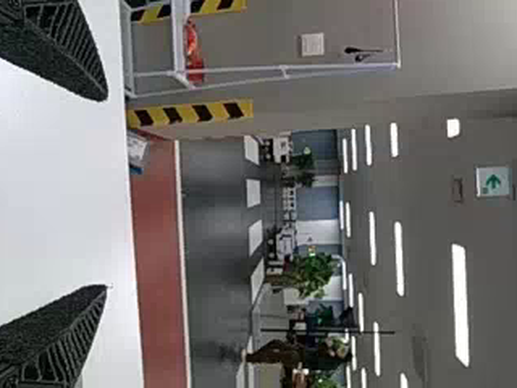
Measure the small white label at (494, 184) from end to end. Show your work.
Physical size ≈ 22.5 cm
Edge pixels: (494, 167), (494, 196)
Apparent size = 196 - 167 = 29 px
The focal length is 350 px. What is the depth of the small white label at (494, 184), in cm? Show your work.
Depth = focal length * physical size / apparent size = 350 * 22.5 / 29 = 271.6 cm
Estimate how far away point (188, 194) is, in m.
3.375
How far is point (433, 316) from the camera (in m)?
4.582
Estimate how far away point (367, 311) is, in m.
8.549
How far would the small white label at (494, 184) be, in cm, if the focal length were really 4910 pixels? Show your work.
Depth = focal length * physical size / apparent size = 4910 * 22.5 / 29 = 3809.5 cm
